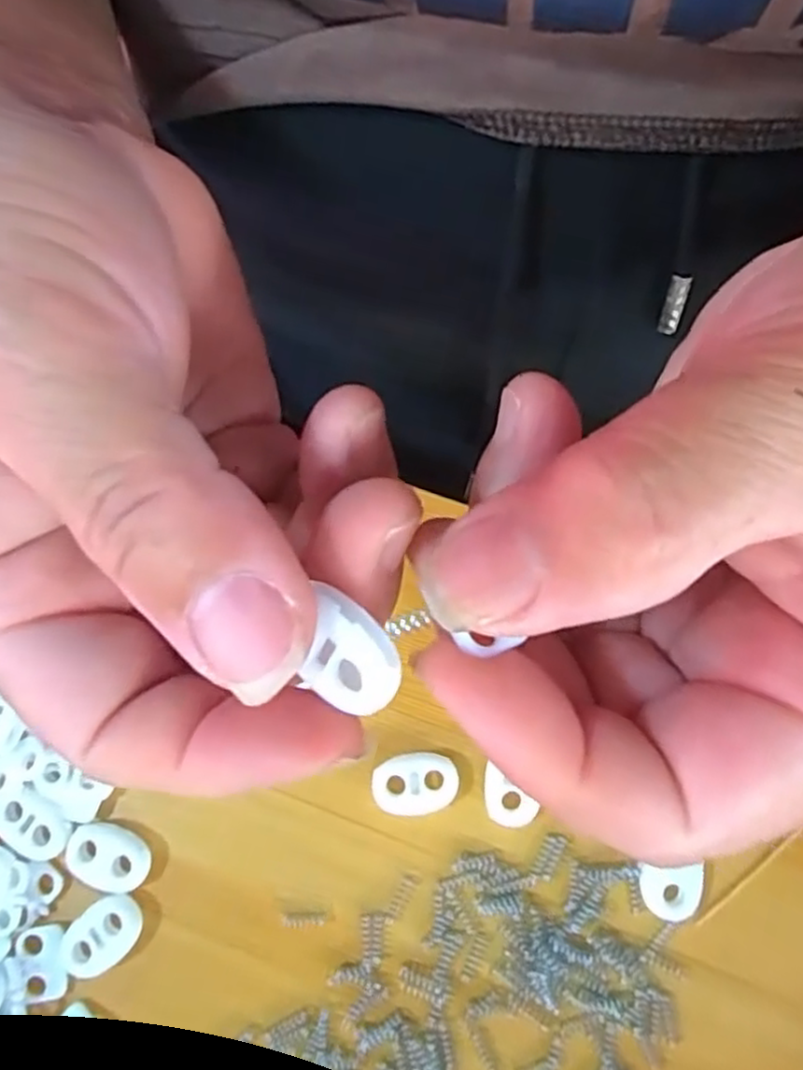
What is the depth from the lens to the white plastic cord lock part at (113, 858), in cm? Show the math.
Opposite edges: (63, 858), (152, 858)
True size across the line of sight ≈ 2.4 cm
Size in the image = 152 − 63 = 89 px
Focal length ≈ 700 px
Depth = focal length × true size / size in the image = 700 × 2.4 / 89 = 18.9 cm
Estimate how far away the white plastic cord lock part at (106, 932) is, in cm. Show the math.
Opposite edges: (66, 971), (139, 905)
True size across the line of sight ≈ 2.6 cm
Size in the image = √((139 − 66)² + (971 − 905)²) = 98 px
Depth = focal length × true size / size in the image = 700 × 2.6 / 98 = 18.6 cm
